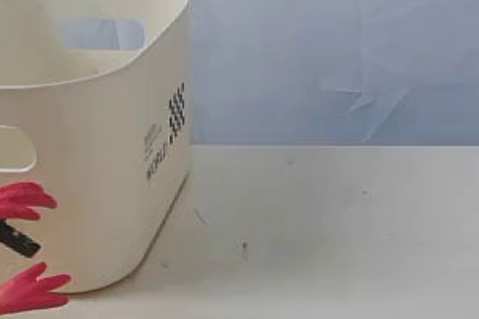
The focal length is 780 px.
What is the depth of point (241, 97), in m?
0.803
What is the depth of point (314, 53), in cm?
76.5
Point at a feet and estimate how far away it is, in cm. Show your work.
Pixel: (24, 292)
Edge pixels: (25, 271), (31, 310)
Apparent size = √((31 - 25)² + (310 - 271)²) = 39 px
Actual size ≈ 2.1 cm
Depth = focal length · actual size / apparent size = 780 · 2.1 / 39 = 42.0 cm
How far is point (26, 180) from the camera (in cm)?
44.9
